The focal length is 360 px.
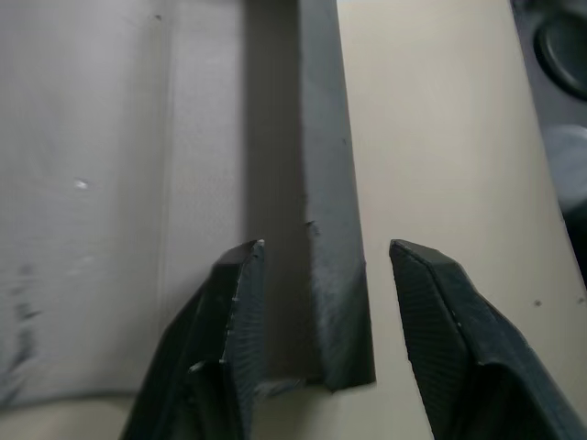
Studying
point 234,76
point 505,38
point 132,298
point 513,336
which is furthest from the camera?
point 505,38

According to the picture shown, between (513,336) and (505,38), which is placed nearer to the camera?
(513,336)

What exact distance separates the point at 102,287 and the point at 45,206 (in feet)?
0.104

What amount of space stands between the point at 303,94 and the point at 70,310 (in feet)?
0.300

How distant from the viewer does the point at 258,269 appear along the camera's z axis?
0.342 feet

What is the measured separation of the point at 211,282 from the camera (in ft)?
0.274

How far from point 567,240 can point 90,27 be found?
0.680 ft

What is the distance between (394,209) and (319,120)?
50 mm

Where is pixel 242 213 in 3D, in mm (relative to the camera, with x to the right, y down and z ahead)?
(-17, -3, 119)

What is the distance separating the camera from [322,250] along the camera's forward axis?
0.096 m

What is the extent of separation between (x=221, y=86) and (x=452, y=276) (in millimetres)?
106

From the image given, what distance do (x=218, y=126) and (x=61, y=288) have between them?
0.072m

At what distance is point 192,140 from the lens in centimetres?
12.6

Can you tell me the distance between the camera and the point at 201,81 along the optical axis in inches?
5.31

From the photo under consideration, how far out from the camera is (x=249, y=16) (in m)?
0.147

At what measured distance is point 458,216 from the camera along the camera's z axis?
0.141 m

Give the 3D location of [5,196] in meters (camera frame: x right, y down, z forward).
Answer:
(-0.088, -0.007, 0.109)

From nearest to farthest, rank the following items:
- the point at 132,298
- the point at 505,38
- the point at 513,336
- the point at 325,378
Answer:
the point at 513,336 < the point at 325,378 < the point at 132,298 < the point at 505,38

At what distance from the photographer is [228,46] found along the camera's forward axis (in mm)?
142

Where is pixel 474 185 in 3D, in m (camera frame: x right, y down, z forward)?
(0.074, -0.015, 0.148)

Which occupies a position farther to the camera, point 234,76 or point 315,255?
point 234,76

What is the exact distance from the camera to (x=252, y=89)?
137 mm

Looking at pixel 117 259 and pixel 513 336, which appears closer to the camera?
pixel 513 336
